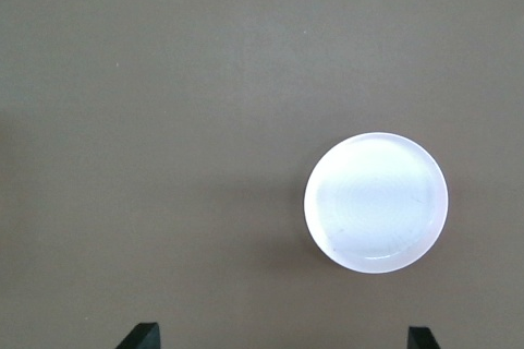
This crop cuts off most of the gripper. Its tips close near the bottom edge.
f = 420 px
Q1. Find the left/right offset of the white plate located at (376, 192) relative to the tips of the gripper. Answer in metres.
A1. 0.095 m to the right

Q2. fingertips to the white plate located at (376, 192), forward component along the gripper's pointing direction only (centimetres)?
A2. roughly 39.4 cm

